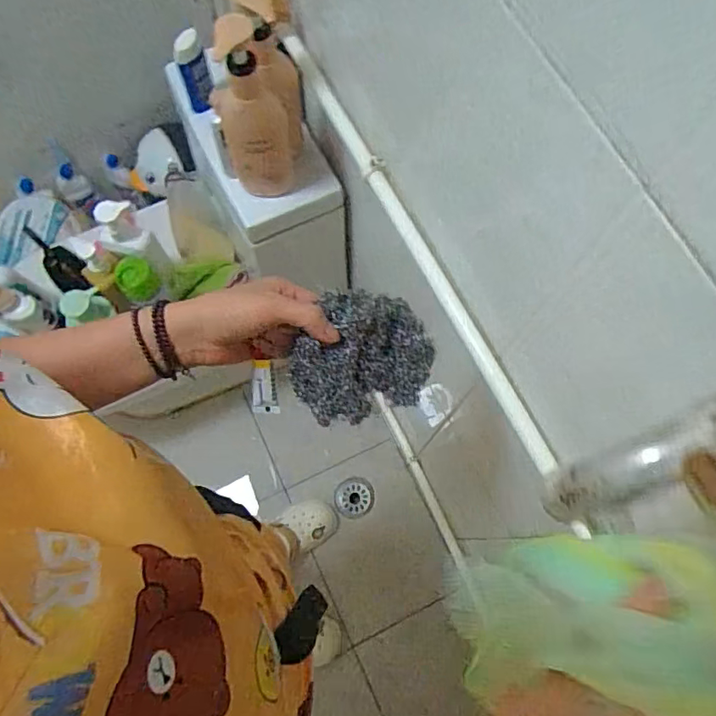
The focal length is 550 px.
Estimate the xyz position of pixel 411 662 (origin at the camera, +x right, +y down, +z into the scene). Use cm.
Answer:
(12.1, 68.6, 123.5)

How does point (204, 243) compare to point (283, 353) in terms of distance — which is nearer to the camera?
point (283, 353)

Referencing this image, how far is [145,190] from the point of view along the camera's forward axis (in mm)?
1282

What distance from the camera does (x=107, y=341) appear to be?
0.420 metres

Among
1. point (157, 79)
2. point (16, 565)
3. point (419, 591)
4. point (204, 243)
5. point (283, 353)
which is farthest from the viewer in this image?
point (419, 591)

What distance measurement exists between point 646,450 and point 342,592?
1.203 meters

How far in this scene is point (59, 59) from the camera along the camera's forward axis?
3.669ft

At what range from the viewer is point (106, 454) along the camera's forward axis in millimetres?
282

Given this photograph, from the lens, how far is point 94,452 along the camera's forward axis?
0.278m

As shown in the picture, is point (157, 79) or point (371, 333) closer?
point (371, 333)

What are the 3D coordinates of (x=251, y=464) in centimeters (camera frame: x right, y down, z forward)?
(-26.9, 26.9, 138.4)

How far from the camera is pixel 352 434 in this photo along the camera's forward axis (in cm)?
138.6

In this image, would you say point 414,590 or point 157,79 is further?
point 414,590

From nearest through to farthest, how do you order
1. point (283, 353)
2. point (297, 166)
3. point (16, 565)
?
1. point (16, 565)
2. point (283, 353)
3. point (297, 166)

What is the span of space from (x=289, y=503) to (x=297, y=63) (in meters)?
0.995

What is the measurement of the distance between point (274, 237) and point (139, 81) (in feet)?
2.069

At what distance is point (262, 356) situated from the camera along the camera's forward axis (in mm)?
452

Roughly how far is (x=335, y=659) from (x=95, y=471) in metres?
1.178

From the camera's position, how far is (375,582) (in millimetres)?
1307

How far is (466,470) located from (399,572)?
33.3 cm

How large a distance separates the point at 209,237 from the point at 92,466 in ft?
2.624

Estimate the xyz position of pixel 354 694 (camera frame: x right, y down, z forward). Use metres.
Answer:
(-0.009, 0.752, 1.224)

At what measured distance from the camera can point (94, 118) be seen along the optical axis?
4.055 ft
